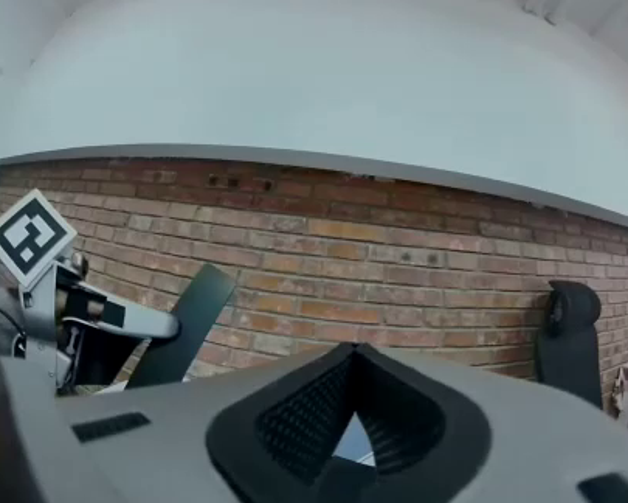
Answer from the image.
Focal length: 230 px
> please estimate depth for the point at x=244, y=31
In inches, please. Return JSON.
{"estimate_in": 27.1}
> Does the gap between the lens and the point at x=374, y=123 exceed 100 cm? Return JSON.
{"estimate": false}
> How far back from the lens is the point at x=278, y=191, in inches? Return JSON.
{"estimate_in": 28.2}
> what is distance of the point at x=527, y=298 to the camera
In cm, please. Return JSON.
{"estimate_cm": 57.2}
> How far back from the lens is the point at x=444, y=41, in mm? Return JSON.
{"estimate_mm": 593}
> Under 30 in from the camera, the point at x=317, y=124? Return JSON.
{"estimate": true}
